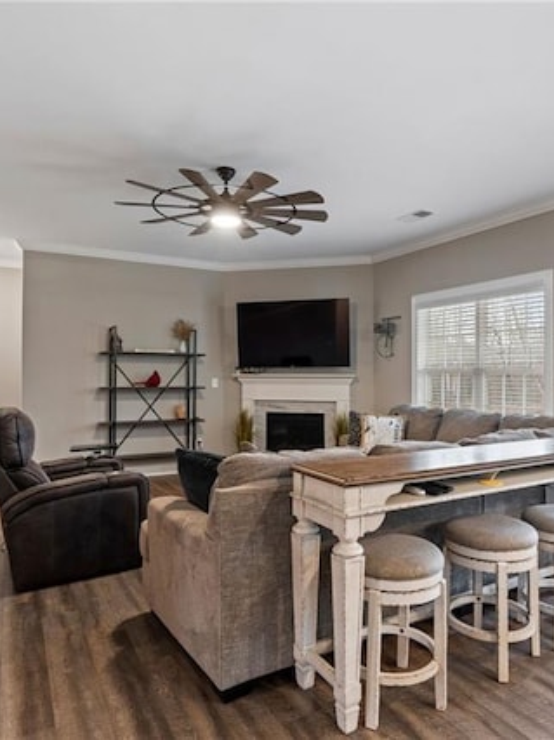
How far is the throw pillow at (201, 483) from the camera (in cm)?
254.7
